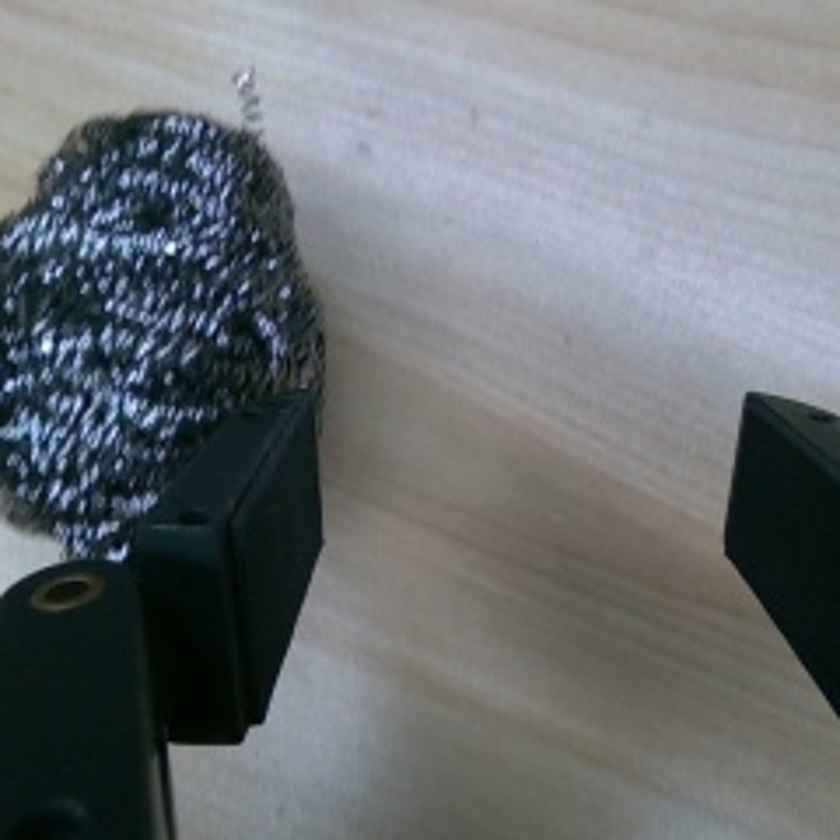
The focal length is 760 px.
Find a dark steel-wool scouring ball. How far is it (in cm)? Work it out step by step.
Location: (138, 313)
Edge pixels: (24, 206), (212, 424)
Span in the image = sqrt((212 - 24)^2 + (424 - 206)^2) = 288 px
True span: about 4.0 cm
Depth = focal length * true span / span in the image = 760 * 4.0 / 288 = 10.6 cm
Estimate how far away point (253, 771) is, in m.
0.135
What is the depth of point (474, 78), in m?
0.149
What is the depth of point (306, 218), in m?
0.147
